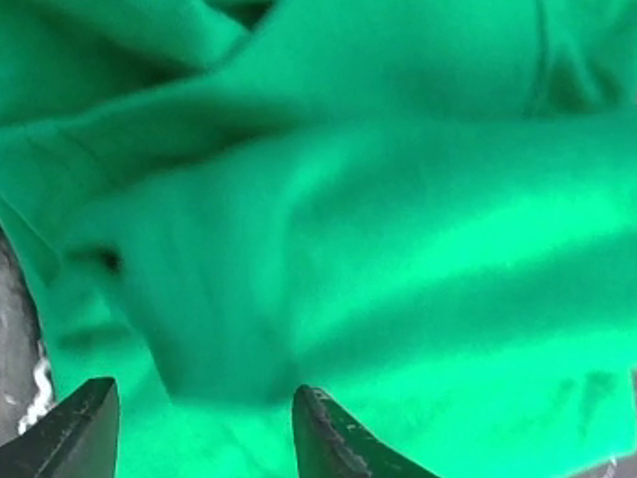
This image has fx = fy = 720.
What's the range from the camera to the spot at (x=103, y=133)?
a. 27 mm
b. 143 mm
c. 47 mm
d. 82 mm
b
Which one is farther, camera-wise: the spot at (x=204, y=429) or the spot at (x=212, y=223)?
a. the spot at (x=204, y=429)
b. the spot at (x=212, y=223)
a
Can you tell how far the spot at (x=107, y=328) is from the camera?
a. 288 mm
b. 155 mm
b
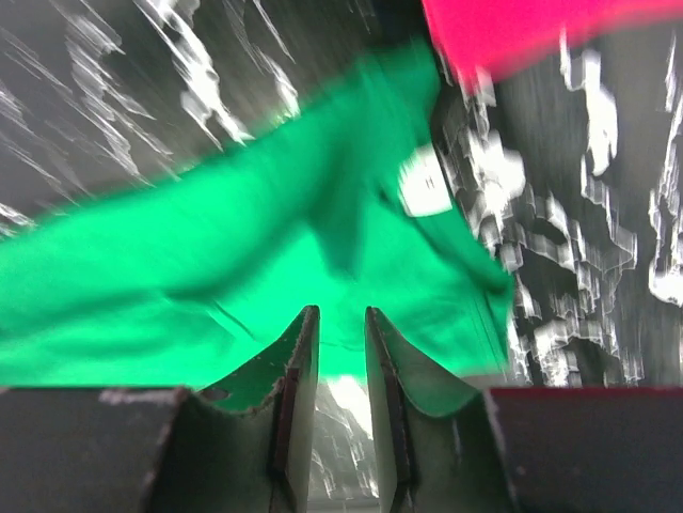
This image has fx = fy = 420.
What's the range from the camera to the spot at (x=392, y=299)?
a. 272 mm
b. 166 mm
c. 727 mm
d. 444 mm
a
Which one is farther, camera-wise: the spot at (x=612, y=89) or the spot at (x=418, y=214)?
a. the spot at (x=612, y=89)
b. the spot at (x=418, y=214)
b
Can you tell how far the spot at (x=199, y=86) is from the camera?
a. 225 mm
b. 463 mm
a
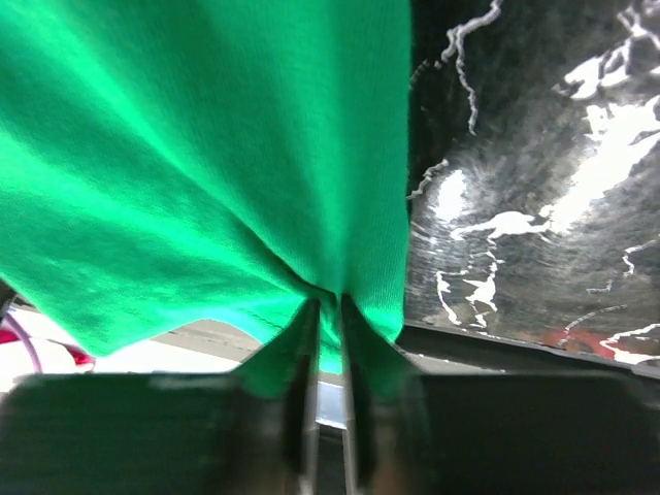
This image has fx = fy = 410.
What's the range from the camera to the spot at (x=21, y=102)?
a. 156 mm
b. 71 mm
b
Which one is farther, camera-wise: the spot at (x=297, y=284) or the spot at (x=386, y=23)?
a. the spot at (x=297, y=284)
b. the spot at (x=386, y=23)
a
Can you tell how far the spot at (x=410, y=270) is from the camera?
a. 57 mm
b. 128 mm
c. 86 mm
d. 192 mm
b
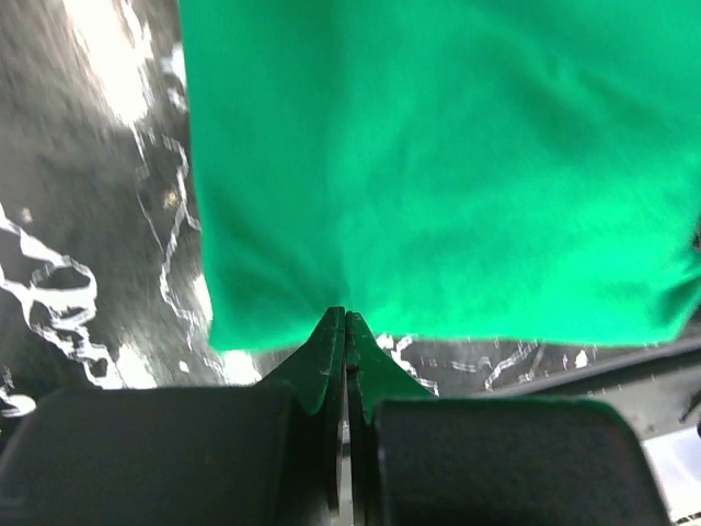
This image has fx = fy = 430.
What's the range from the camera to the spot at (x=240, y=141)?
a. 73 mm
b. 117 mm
b
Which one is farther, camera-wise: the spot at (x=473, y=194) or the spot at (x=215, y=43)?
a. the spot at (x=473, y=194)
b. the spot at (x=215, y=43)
a
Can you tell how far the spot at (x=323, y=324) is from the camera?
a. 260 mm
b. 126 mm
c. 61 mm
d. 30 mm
b
